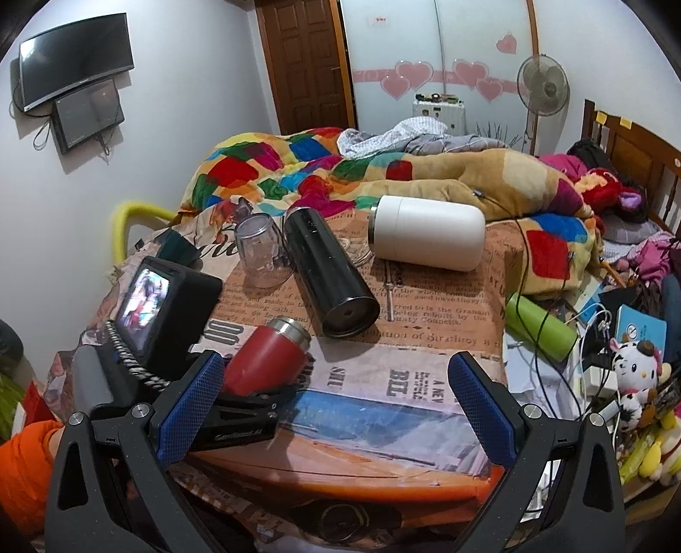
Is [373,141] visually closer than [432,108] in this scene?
Yes

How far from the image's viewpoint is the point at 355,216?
56.5 centimetres

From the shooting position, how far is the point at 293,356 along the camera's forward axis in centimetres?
22.7

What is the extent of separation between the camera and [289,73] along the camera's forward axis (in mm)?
2152

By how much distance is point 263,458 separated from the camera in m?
0.199

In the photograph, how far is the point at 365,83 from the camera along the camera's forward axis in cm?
166.9

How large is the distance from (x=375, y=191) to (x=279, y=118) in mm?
2509

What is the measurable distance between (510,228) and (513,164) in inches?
7.12

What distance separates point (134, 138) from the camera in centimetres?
102.6

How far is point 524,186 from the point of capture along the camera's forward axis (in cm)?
50.0

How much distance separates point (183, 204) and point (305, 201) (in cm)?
54.6

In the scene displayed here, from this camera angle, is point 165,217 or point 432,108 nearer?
point 165,217

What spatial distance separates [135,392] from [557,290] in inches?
25.33

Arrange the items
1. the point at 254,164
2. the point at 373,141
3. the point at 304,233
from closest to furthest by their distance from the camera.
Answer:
the point at 304,233
the point at 254,164
the point at 373,141

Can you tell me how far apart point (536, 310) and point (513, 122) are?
195.6cm

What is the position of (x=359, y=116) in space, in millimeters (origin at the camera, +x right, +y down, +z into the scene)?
(156, -1282, 1871)

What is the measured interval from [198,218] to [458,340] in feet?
2.574

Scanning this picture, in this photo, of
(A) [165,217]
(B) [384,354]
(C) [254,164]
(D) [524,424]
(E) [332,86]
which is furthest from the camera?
(E) [332,86]

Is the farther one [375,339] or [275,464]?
[375,339]

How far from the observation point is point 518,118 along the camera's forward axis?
57.64 inches

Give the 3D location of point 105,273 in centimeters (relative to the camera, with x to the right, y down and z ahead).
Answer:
(-120.1, -1.9, 97.3)

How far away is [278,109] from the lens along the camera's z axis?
96.72 inches

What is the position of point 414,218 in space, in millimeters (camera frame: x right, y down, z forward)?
(84, -66, 294)
